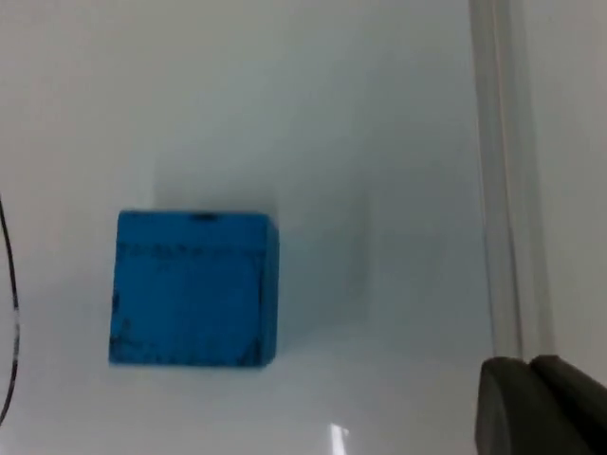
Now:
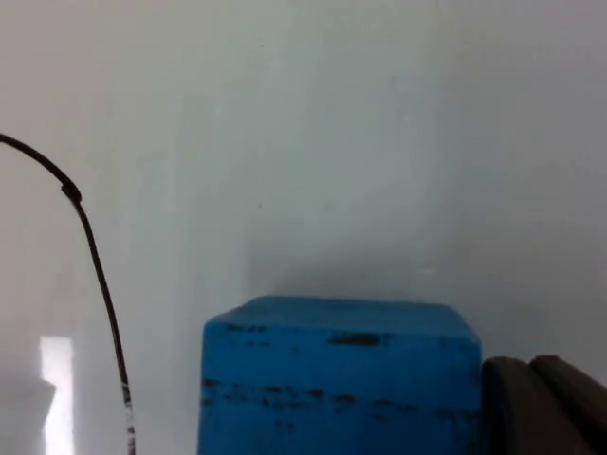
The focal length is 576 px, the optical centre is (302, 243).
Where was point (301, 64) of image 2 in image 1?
[143, 88]
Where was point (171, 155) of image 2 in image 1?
[56, 142]
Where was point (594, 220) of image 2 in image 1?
[310, 183]
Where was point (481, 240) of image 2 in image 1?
[247, 194]
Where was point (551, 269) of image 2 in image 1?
[286, 211]
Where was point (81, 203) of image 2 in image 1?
out of view
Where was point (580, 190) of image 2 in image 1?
[303, 165]
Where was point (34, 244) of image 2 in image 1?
out of view
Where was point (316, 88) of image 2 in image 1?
[152, 102]
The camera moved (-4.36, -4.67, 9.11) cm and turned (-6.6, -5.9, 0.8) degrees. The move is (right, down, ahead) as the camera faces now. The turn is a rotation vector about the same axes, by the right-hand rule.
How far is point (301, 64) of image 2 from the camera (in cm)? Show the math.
Match in image 1: (143, 88)
Lens distortion: small
Corrected for the turn = (143, 88) rotated by (6.6, 5.9, -0.8) degrees = (198, 21)
Shift in x = 198 - 301 = -103 px
Pixels from centre = 198 - 302 = -104 px
Depth = (focal length × move right - pixels from centre × move ahead) / shift = (576 × (-4.36) - (-104) × 9.11) / (-103) = (-2511.36 - (-947.44)) / (-103) = -1563.92 / (-103) = 15.2 cm
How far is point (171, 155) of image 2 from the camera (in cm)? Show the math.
Match in image 1: (56, 142)
Lens distortion: small
Corrected for the turn = (56, 142) rotated by (6.6, 5.9, -0.8) degrees = (116, 80)
Shift in y = 80 - 155 = -75 px
Pixels from centre = 80 - 243 = -163 px
Depth = (focal length × move down - pixels from centre × move ahead) / shift = (576 × (-4.67) - (-163) × 9.11) / (-75) = (-2689.92 - (-1484.93)) / (-75) = -1204.99 / (-75) = 16.1 cm
